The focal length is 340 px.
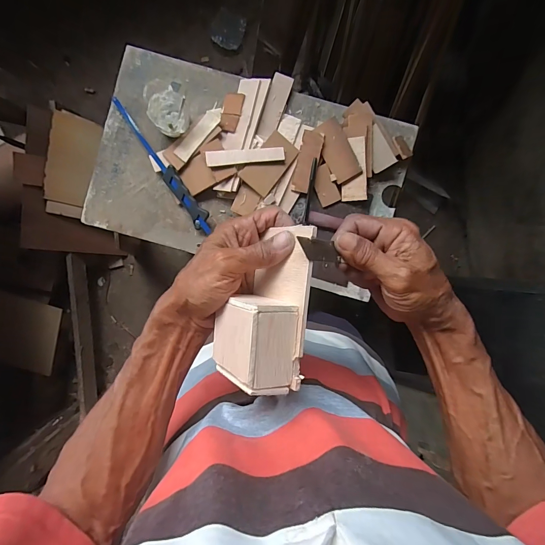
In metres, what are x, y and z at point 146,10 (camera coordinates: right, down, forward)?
(-0.437, -0.909, 1.172)

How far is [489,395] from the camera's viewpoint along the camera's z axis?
28.2 cm

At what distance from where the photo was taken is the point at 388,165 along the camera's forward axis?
614 millimetres

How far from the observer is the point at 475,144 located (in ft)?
3.34

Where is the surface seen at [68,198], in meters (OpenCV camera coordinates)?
(-0.614, -0.222, 1.016)

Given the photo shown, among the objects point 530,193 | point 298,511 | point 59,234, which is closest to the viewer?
point 298,511

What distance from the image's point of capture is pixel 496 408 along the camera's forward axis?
0.918 feet

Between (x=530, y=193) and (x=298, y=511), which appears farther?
(x=530, y=193)

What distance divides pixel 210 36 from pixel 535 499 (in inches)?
54.55

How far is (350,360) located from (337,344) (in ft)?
0.10

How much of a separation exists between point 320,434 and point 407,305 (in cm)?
12.0

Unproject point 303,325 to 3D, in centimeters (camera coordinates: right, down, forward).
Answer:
(2.3, 3.9, 25.4)

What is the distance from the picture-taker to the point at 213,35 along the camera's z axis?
1149 mm

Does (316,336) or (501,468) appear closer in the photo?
(501,468)

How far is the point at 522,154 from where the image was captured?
89.3 cm

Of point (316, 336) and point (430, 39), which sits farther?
point (430, 39)

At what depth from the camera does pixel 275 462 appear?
0.25 metres

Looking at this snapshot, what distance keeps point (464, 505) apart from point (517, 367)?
1.556 feet

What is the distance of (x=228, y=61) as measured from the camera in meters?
1.19

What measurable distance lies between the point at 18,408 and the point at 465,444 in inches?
48.19

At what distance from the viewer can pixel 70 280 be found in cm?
106.0

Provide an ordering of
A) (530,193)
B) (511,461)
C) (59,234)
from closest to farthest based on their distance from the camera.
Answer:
(511,461) → (530,193) → (59,234)

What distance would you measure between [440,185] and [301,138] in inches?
28.02
